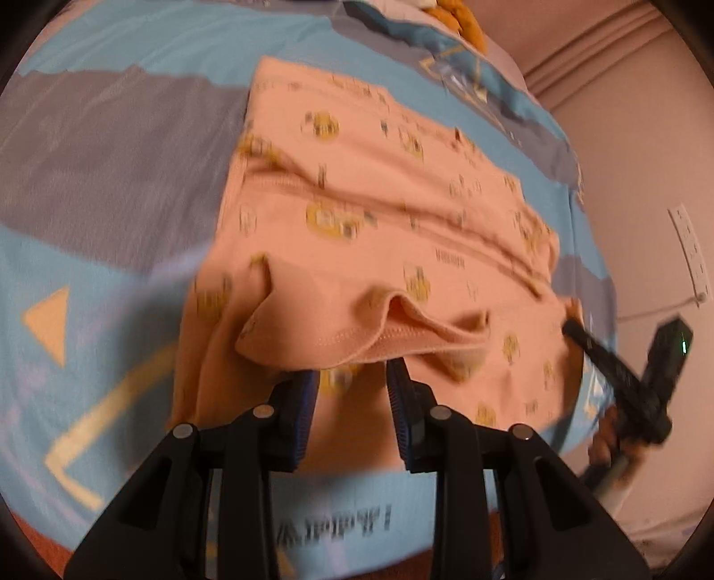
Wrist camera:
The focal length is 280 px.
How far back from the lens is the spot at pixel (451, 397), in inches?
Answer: About 6.2 inches
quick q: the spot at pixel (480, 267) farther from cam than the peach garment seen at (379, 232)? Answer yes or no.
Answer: Yes
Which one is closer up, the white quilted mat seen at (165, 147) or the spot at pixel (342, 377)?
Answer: Not found
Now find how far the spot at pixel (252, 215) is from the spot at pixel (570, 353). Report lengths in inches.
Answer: About 12.6 inches
